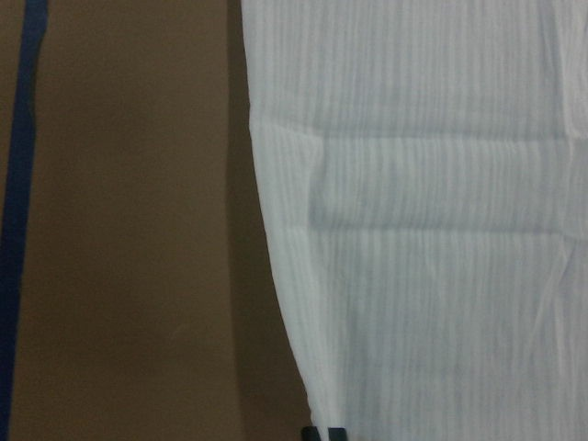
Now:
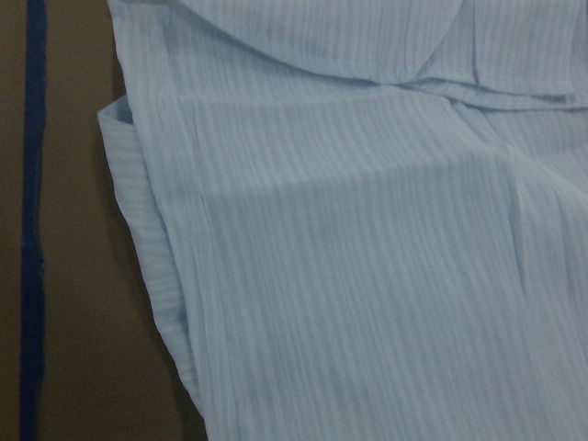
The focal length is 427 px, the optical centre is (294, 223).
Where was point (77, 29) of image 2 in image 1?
out of view
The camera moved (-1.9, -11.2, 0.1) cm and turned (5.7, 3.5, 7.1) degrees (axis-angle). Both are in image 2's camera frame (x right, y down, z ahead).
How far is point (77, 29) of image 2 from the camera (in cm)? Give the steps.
Match in image 1: out of view, so can't triangulate
Estimated depth ≈ 21.5 cm
